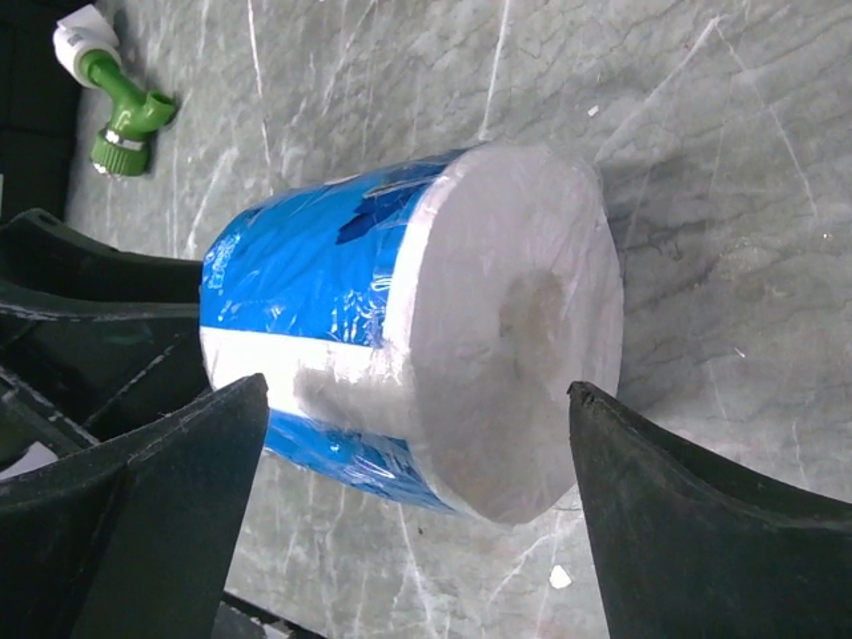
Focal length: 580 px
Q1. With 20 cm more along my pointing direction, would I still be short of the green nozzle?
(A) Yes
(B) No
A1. (A)

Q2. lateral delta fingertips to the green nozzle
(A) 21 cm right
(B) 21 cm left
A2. (B)

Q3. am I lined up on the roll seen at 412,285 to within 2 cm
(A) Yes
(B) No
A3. (B)

